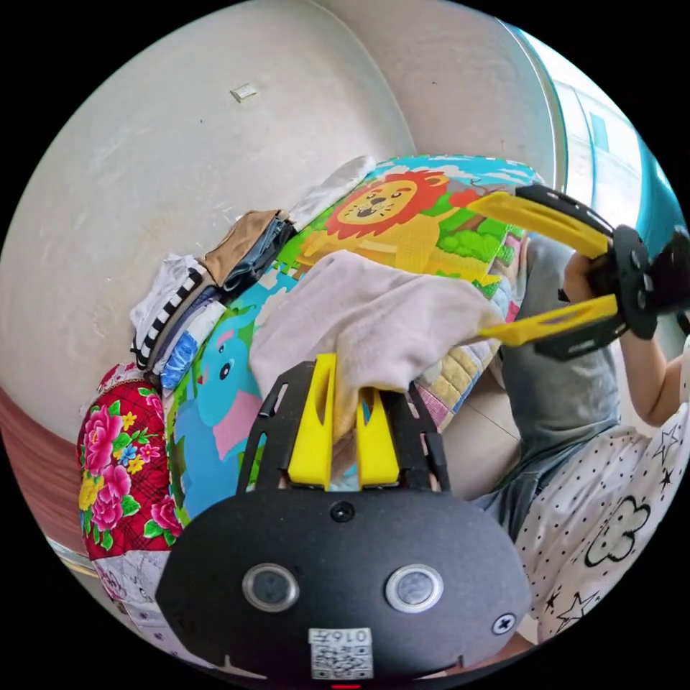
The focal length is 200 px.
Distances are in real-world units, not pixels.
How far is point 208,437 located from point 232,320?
0.367 m

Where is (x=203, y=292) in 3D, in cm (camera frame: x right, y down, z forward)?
(-50.6, -20.9, 59.1)

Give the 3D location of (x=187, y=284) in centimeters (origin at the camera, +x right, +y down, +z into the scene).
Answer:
(-54.7, -22.9, 54.1)

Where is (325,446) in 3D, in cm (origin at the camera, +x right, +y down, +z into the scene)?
(-0.8, 3.5, 7.0)

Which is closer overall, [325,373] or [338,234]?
[325,373]

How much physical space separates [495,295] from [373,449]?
322 mm

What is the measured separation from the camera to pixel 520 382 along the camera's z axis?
0.356 meters

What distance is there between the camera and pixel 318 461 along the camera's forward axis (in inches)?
2.53

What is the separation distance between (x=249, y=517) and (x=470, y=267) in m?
0.387

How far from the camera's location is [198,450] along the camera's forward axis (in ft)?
1.303

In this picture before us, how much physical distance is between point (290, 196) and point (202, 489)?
1.258m

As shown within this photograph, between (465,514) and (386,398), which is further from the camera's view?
(386,398)

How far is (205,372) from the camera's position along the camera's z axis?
0.541 meters

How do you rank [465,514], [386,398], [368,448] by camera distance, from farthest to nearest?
[386,398] → [368,448] → [465,514]

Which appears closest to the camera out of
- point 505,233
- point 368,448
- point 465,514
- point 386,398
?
point 465,514

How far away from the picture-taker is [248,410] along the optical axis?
1.236 ft

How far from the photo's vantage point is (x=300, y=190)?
34.46 inches

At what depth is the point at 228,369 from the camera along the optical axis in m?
0.479

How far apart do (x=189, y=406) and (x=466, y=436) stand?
101.3 cm

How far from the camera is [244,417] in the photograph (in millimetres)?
374

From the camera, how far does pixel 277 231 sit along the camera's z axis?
0.630 meters

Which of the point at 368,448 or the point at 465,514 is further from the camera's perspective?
the point at 368,448

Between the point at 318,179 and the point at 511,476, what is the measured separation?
1525 mm
